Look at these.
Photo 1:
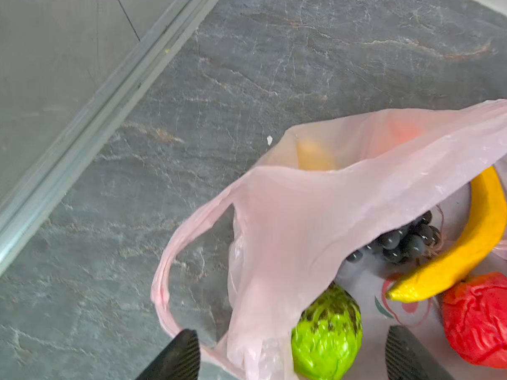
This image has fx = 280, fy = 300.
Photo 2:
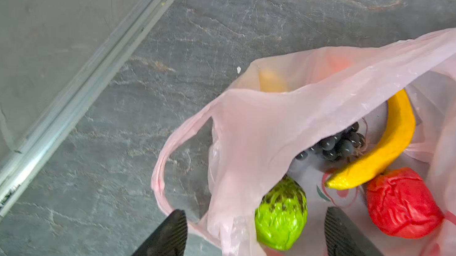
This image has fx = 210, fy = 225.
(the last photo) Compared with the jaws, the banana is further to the right in the image.
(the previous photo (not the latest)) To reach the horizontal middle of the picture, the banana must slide left.
